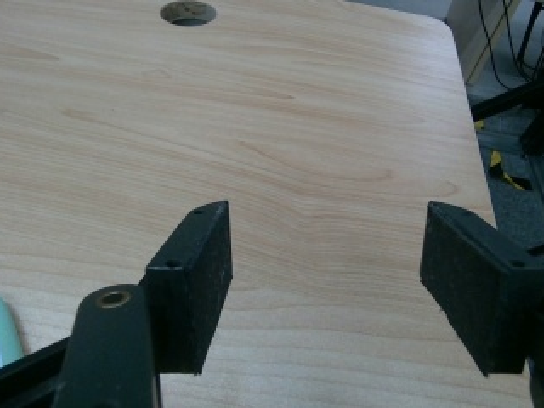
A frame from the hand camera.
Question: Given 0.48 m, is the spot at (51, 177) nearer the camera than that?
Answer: yep

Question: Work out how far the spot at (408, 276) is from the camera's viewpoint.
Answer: 0.185 m

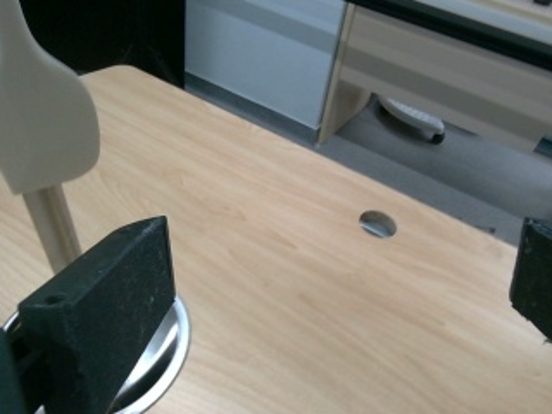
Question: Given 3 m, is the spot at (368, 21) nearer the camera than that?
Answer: yep

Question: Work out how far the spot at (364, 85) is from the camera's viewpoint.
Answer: 1.489 m

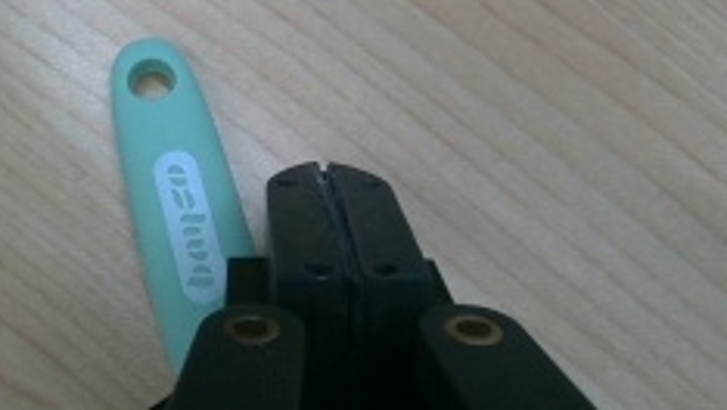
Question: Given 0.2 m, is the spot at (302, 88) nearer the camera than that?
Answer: yep

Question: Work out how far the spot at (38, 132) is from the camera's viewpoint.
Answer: 0.109 m

